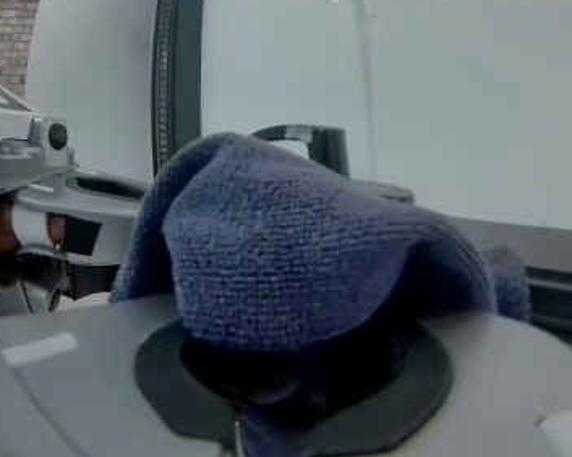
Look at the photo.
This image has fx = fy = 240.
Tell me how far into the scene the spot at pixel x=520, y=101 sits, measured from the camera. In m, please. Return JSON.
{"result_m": 0.085}
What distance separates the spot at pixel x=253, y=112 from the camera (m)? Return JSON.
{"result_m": 0.296}
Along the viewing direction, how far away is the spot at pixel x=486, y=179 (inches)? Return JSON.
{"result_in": 4.5}
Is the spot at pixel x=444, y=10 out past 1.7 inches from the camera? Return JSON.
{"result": true}
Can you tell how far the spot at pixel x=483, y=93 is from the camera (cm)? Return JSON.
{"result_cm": 9.9}
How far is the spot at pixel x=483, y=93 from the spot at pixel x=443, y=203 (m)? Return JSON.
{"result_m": 0.073}
